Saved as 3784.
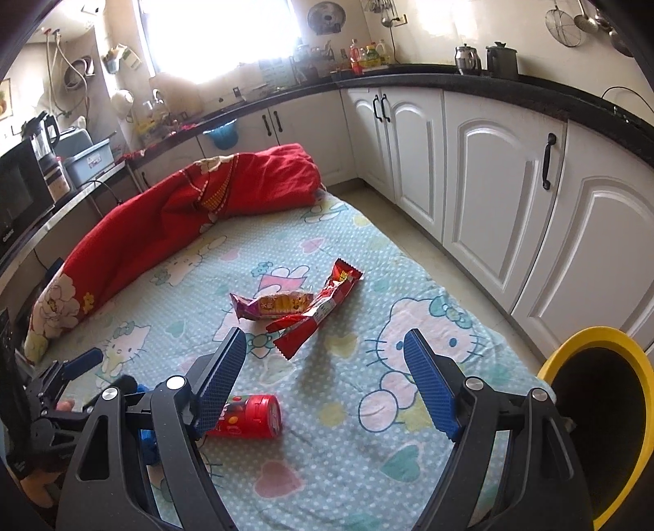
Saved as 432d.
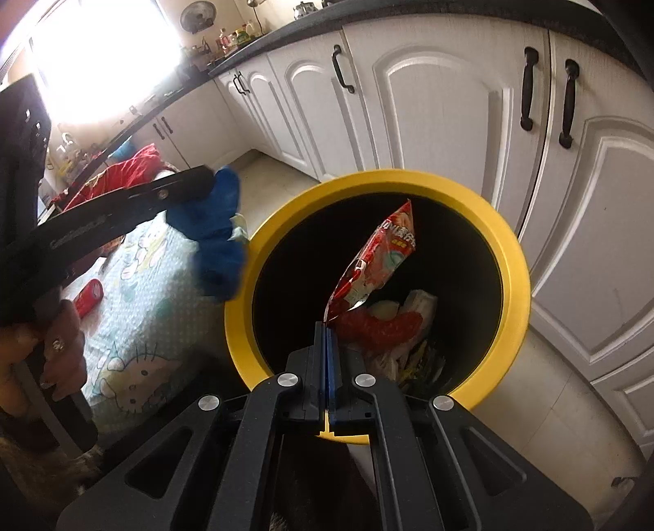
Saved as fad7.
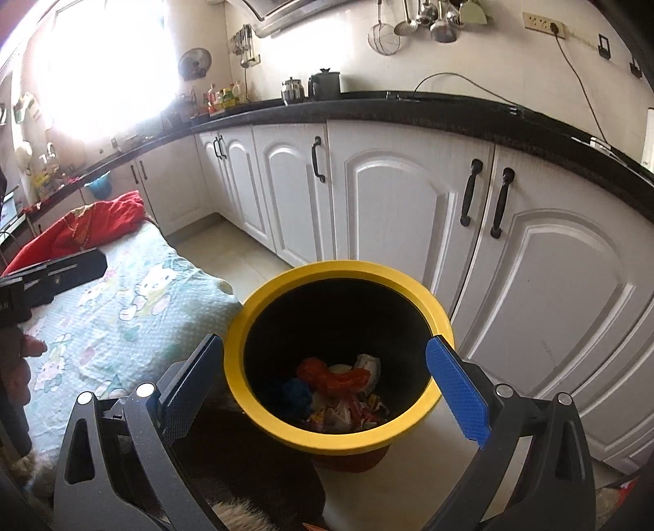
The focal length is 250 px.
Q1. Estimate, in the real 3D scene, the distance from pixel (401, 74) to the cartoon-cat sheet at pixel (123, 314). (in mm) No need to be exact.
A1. 1177

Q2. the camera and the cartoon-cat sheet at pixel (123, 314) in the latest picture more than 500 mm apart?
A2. no

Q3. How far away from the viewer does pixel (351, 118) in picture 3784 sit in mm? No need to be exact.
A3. 1211

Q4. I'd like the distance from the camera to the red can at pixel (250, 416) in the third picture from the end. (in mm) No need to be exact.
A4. 144

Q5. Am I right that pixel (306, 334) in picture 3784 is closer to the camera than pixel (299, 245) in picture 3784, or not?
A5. yes

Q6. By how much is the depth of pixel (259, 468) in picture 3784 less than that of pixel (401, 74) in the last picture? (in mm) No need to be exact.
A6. 641

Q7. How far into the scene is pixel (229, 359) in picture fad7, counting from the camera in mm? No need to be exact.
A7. 259

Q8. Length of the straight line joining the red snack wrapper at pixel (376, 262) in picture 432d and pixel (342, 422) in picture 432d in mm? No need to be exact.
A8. 89

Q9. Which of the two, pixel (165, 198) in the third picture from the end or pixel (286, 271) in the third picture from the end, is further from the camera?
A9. pixel (165, 198) in the third picture from the end

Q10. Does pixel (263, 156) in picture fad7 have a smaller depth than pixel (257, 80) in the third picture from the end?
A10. yes

